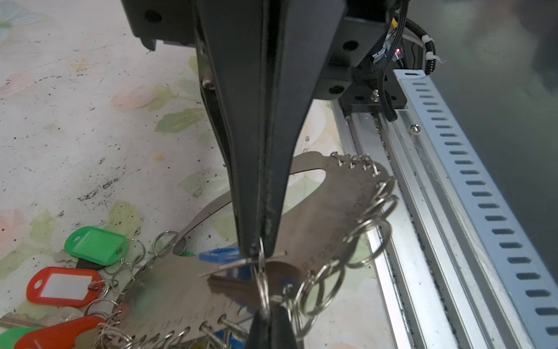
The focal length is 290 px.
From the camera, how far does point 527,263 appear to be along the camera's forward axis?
0.730 feet

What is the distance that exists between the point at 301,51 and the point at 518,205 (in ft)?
0.88

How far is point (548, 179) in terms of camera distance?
26.9 cm

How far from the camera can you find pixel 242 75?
8.0 cm

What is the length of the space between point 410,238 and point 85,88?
13.64 inches

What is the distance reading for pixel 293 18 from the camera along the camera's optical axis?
81 millimetres

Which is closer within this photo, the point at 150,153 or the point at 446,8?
the point at 150,153

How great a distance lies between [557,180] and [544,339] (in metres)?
0.15

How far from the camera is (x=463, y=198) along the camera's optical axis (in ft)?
0.83

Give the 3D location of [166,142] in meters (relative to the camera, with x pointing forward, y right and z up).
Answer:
(0.265, -0.107, 0.028)

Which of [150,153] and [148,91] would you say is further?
[148,91]

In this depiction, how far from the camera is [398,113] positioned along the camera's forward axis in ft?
1.01

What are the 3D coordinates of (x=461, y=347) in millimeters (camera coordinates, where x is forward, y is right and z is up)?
(198, 121, -107)

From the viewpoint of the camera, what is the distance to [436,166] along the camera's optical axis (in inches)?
10.61

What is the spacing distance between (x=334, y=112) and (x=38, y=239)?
275 mm

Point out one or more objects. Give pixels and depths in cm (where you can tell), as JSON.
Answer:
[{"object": "blue tag", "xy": [218, 256]}, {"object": "keys", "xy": [59, 285], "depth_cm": 18.4}, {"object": "keyring", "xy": [333, 234]}]

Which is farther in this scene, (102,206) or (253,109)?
(102,206)

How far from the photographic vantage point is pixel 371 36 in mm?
117
